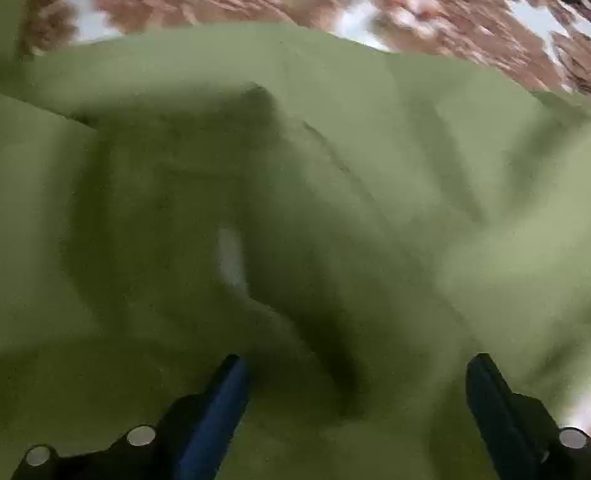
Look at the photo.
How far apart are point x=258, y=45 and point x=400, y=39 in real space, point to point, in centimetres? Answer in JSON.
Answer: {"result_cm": 12.1}
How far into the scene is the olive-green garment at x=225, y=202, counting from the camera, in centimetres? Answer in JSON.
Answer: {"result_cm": 18.0}
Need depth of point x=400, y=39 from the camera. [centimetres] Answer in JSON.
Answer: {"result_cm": 26.7}
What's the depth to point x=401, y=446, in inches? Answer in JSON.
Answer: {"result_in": 6.1}
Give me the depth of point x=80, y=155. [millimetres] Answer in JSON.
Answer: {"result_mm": 171}
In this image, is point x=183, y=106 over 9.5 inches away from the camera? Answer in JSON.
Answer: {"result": false}
